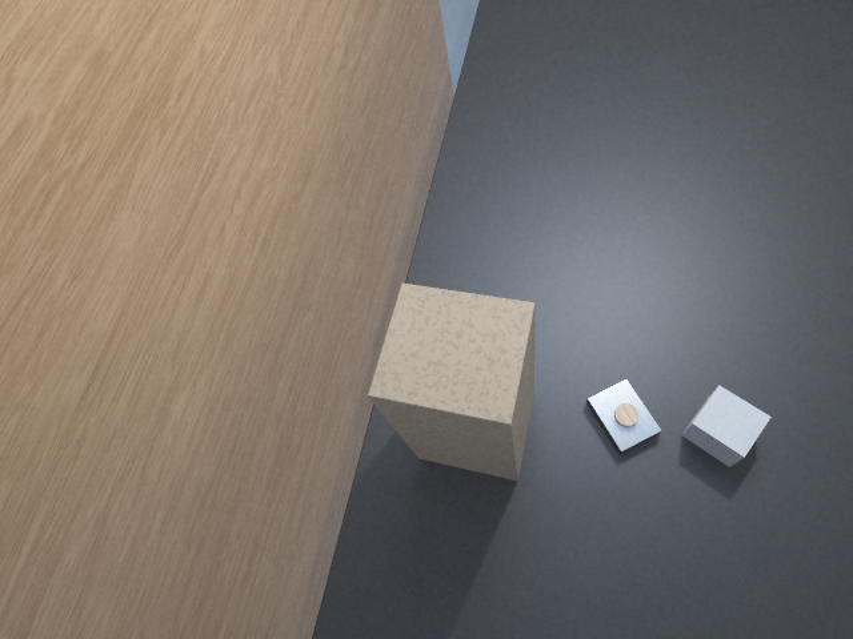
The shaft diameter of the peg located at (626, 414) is 2.3cm.
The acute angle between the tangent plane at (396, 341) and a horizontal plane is 0°.
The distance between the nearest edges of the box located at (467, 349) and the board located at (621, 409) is 5.5cm.
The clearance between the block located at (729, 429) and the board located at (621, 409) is 2.1cm.
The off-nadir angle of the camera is 27°.
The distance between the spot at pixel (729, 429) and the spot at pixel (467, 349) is 28.5cm.
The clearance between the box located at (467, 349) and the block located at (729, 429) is 15.1cm.
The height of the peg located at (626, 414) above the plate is 0.7cm.
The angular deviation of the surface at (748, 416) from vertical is 90°.
